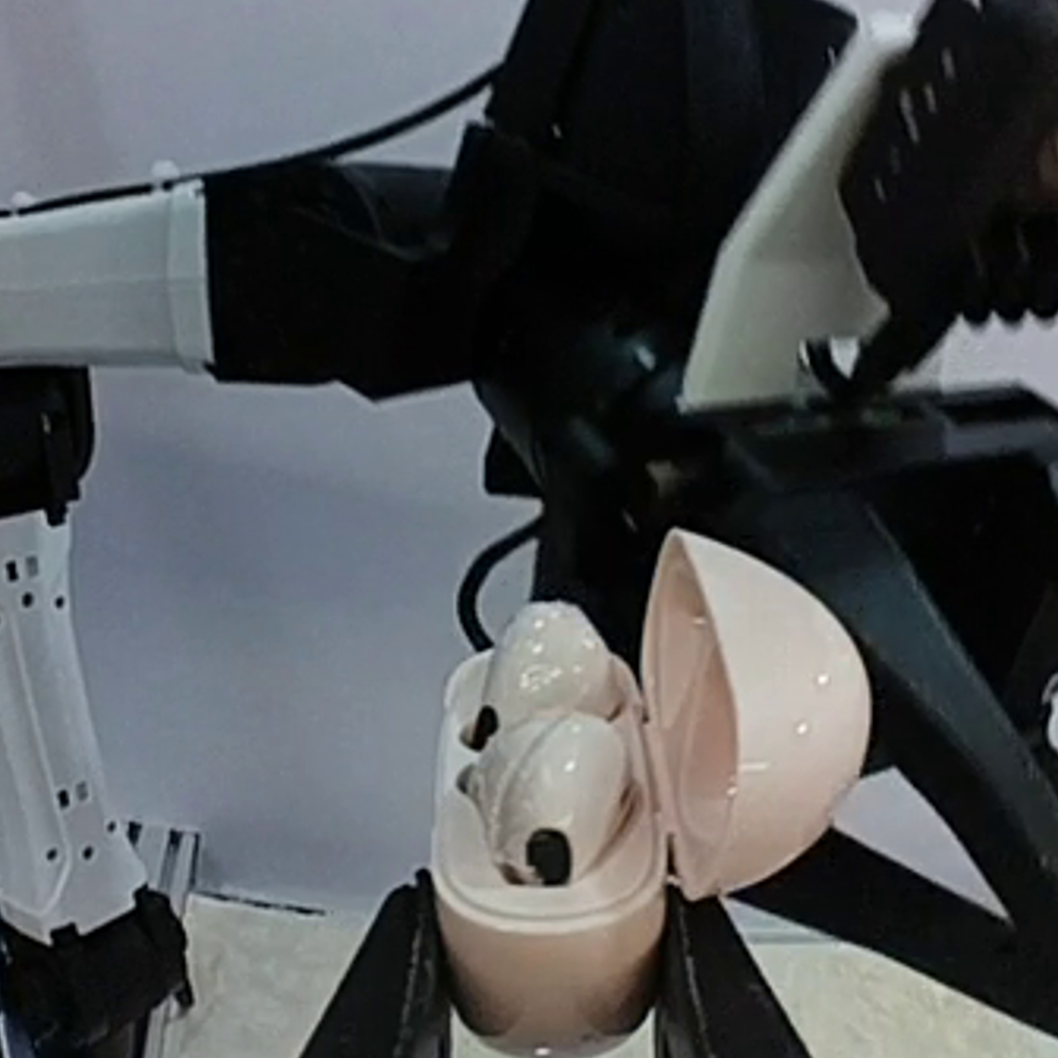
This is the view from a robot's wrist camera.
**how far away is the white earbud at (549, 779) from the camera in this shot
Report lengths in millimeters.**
Approximately 82 mm.

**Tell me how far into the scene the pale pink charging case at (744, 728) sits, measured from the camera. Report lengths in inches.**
That's 3.1 in.

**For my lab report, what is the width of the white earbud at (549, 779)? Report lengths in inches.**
About 0.5 in.

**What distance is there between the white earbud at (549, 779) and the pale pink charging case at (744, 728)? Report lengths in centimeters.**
My estimate is 1.6 cm.

